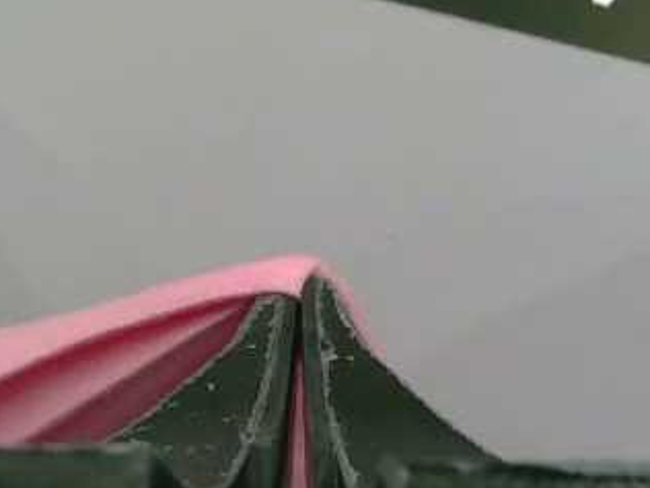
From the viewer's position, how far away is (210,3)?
0.828 meters

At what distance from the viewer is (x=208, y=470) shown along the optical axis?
0.070m

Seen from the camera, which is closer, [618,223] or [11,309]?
[618,223]

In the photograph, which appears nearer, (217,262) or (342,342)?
(342,342)

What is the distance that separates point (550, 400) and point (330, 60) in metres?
0.402

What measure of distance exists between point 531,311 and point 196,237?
1.146 feet

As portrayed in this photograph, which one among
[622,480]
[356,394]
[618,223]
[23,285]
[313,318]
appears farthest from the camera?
[23,285]

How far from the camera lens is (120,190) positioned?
0.858 metres

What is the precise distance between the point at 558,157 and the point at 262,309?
2.319 feet

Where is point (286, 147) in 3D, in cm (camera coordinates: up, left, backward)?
(10.0, 3.9, -82.7)

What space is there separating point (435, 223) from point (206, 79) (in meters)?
0.280

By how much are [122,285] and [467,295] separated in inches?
14.28

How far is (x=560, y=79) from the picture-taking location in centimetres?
78.0

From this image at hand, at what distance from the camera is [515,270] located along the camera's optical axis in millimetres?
800

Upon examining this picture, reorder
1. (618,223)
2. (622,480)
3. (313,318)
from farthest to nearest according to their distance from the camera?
(618,223), (313,318), (622,480)

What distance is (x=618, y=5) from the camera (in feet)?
9.297

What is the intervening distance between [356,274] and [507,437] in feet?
0.716

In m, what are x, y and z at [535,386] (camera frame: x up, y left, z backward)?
(-0.138, -0.207, -0.804)

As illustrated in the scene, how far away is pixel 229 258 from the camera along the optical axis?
845 mm

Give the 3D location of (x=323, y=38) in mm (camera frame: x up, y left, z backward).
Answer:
(211, 1, -813)

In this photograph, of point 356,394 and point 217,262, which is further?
point 217,262

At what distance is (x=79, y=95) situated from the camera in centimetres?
85.9

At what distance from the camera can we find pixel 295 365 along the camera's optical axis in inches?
4.47
